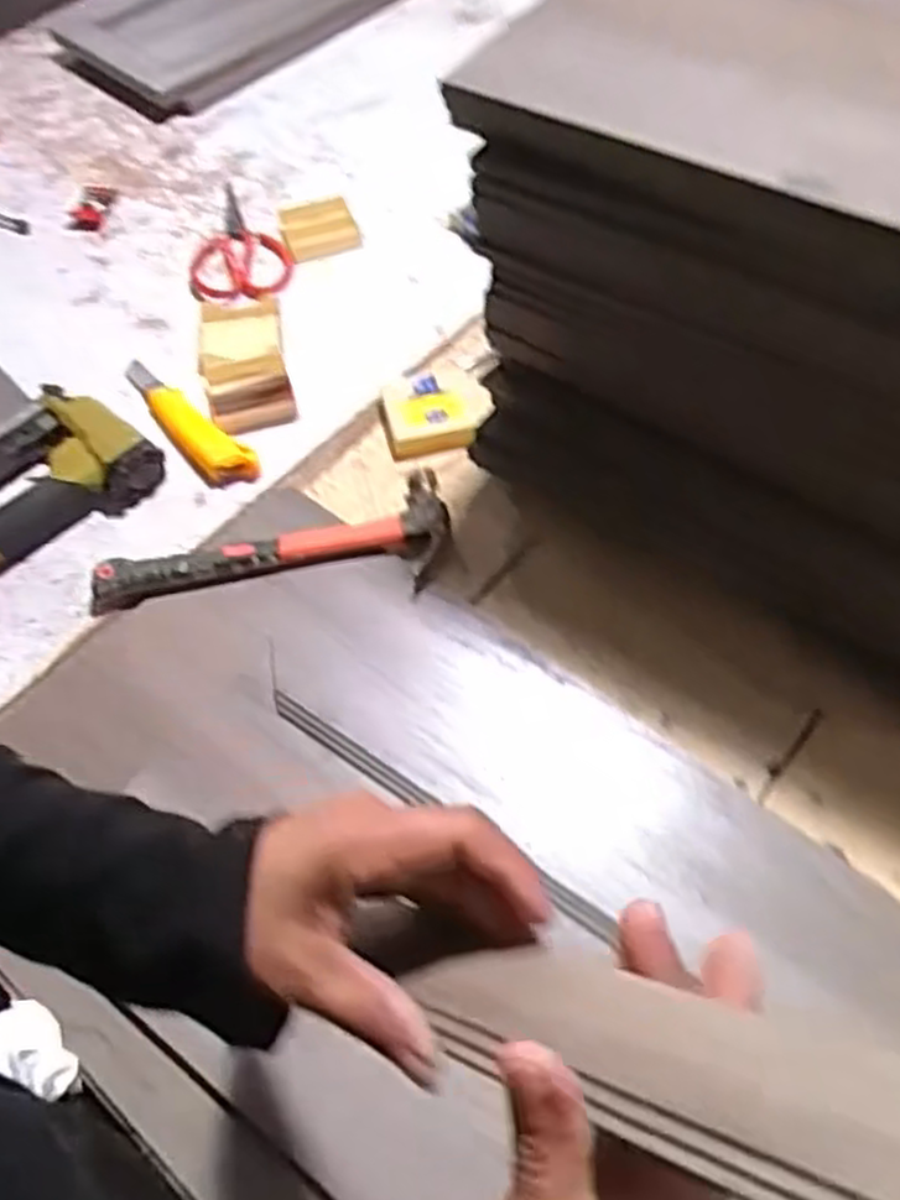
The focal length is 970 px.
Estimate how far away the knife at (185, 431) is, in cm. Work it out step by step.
Edge pixels: (125, 372), (258, 479)
True span parallel to the image plane ≈ 14.2 cm
Span in the image = √((258 - 125)² + (479 - 372)²) = 171 px
Depth = focal length × true span / span in the image = 970 × 14.2 / 171 = 80.5 cm
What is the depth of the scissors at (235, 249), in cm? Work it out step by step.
Edge pixels: (227, 182), (227, 302)
True span parallel to the image plane ≈ 11.8 cm
Span in the image = 302 - 182 = 120 px
Depth = focal length × true span / span in the image = 970 × 11.8 / 120 = 95.4 cm
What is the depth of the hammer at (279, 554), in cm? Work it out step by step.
Edge pixels: (89, 612), (448, 508)
True span parallel to the image plane ≈ 27.9 cm
Span in the image = √((448 - 89)² + (612 - 508)²) = 374 px
Depth = focal length × true span / span in the image = 970 × 27.9 / 374 = 72.4 cm
